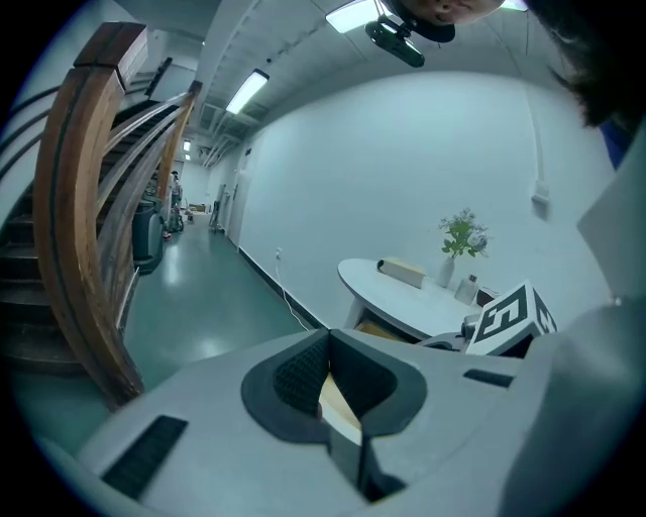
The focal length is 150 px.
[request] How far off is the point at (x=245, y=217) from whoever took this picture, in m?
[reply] 2.148m
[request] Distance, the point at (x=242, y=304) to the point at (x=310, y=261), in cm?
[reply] 71.1cm
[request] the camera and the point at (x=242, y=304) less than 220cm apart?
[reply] Yes
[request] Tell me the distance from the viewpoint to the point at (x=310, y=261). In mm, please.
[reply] 1211mm
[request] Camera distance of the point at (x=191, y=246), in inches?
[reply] 74.8in
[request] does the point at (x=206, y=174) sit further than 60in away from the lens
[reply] Yes
